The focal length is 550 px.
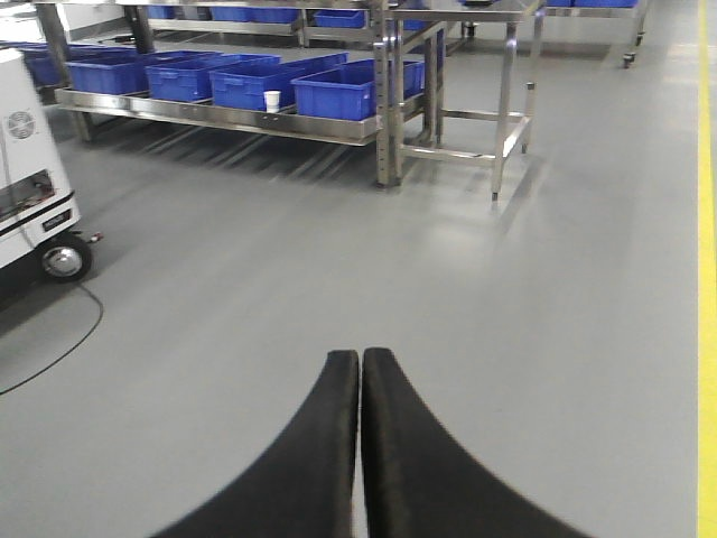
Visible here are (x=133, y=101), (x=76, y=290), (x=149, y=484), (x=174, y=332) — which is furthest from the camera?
(x=133, y=101)

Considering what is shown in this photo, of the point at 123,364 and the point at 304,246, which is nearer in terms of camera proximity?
the point at 123,364

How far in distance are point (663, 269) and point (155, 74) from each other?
8.098 feet

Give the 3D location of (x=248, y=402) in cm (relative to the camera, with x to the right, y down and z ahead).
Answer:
(-29.7, 41.0, 150.9)

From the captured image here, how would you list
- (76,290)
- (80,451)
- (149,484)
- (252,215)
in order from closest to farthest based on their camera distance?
(149,484) → (80,451) → (76,290) → (252,215)

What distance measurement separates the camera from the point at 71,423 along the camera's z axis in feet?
4.889

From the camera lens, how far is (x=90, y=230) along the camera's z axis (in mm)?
2444

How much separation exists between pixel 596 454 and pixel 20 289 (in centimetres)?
195.5

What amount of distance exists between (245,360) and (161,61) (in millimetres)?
2170

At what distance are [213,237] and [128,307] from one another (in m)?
0.505

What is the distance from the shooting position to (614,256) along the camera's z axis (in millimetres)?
2004

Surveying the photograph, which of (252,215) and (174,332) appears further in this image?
(252,215)

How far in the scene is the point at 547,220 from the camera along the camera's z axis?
7.386ft

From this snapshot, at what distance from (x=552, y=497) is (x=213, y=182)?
7.074ft

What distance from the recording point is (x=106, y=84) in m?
2.947

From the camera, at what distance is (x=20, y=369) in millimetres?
1691

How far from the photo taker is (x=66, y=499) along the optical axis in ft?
4.222

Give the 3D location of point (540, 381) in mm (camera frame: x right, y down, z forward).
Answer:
(496, 352, 1511)

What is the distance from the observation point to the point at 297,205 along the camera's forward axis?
252.3 cm

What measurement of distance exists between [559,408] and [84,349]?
1.412 m

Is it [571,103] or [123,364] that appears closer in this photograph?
[123,364]

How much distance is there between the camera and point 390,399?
0.093 m

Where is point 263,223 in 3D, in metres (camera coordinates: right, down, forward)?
(-0.406, -0.123, 2.398)
